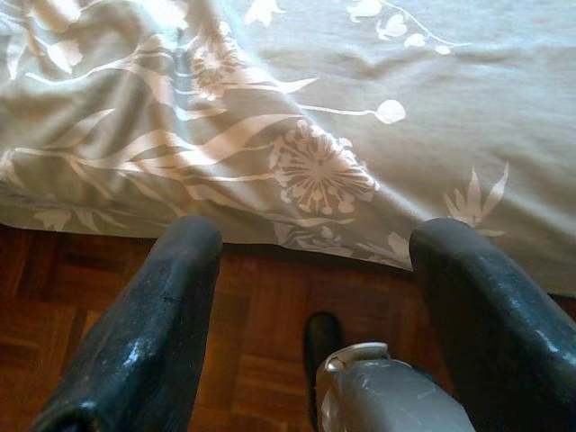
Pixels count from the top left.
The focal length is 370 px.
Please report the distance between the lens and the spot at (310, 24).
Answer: roughly 291 mm
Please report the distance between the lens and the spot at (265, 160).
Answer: roughly 283 mm
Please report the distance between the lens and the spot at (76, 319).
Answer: roughly 723 mm
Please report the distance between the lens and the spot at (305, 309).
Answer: roughly 683 mm
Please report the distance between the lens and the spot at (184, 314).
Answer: roughly 67 mm
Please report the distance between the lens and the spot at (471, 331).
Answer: roughly 73 mm
